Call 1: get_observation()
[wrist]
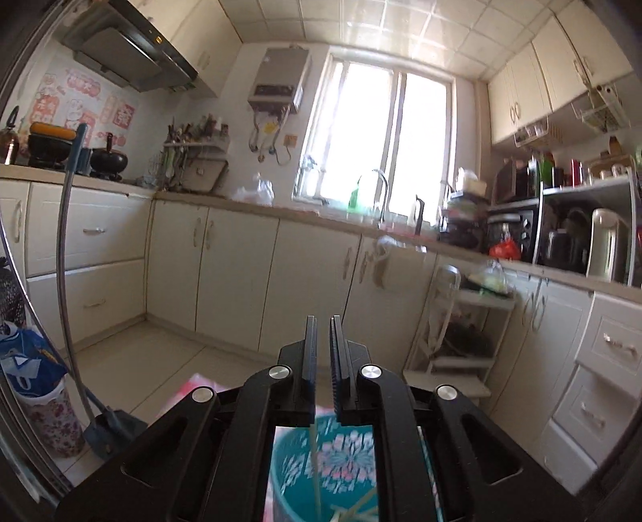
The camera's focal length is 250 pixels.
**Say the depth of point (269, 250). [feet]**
3.6 ft

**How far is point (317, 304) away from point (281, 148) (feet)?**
3.6 ft

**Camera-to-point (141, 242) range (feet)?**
3.5 ft

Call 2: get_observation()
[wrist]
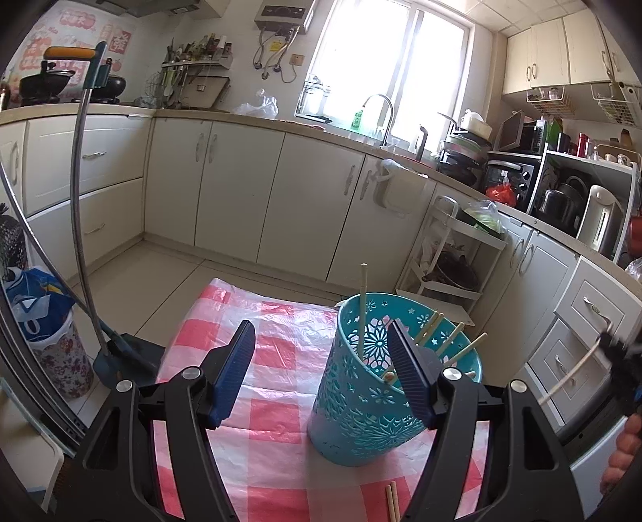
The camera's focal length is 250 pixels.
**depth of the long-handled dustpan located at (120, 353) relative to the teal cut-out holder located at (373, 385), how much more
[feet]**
1.1 ft

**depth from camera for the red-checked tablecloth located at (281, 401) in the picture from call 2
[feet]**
0.8 ft

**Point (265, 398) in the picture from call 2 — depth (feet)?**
0.8 ft

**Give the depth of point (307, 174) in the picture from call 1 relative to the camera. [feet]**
5.4 ft

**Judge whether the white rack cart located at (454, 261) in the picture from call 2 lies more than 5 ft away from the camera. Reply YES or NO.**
NO

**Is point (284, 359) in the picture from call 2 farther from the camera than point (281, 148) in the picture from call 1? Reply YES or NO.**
NO

